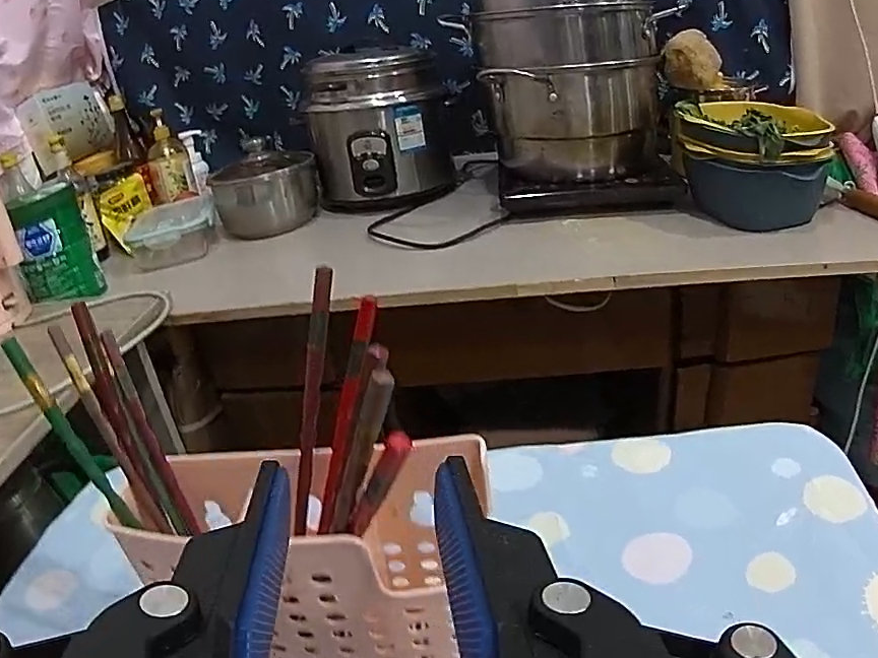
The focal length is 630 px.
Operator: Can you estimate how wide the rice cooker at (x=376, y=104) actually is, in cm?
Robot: Approx. 22.4 centimetres
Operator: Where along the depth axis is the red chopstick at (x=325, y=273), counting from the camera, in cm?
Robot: Approx. 30.3 centimetres
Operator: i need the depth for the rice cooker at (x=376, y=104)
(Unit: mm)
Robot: Approx. 951 millimetres
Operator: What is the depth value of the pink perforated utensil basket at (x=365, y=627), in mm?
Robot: Approx. 279 millimetres
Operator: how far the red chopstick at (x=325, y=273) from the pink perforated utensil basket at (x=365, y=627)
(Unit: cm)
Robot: Approx. 17.2 centimetres
